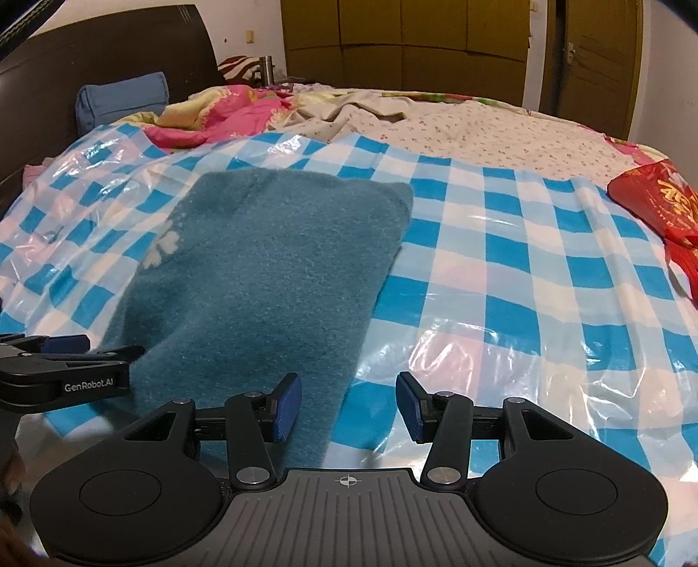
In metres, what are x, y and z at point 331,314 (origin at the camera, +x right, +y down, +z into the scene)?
(-0.012, 0.007, 0.196)

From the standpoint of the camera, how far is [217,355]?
172 mm

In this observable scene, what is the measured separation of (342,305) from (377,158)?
14.71 inches

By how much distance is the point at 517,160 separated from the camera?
1.837ft

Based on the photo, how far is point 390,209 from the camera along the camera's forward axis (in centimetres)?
29.1

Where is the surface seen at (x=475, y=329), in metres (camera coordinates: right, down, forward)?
(0.105, 0.022, 0.262)

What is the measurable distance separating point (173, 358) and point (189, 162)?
1.605 ft

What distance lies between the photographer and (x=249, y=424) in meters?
0.078

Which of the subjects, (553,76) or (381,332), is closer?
(381,332)

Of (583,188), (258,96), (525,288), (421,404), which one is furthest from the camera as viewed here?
(258,96)

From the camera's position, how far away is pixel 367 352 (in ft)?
0.814

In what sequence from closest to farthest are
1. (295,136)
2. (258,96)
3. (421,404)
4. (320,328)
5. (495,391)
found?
(421,404) < (320,328) < (495,391) < (295,136) < (258,96)

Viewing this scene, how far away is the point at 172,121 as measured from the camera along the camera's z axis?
0.673 m

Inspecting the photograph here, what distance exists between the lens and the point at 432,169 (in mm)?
475

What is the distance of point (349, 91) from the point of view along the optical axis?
1004 millimetres

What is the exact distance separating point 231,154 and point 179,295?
41.3 centimetres

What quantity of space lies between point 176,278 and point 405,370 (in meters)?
0.191

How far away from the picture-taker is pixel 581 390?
0.217 metres

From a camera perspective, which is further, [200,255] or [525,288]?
[525,288]

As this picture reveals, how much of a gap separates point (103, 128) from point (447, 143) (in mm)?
848

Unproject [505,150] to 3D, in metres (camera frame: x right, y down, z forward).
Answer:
(0.336, -0.333, 0.599)

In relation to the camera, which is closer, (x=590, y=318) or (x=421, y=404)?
(x=421, y=404)

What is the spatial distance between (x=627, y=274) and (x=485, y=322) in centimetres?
21.7
